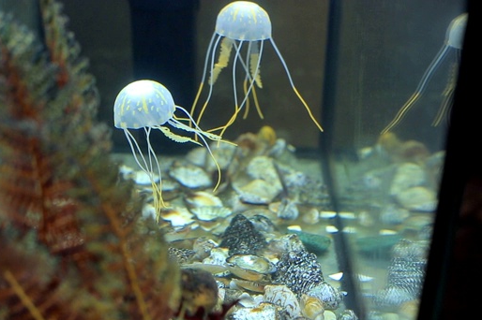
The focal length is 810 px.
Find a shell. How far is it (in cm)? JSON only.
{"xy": [258, 316], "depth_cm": 63.2}
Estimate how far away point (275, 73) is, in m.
0.946
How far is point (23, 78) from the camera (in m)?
0.448
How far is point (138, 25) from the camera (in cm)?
91.5
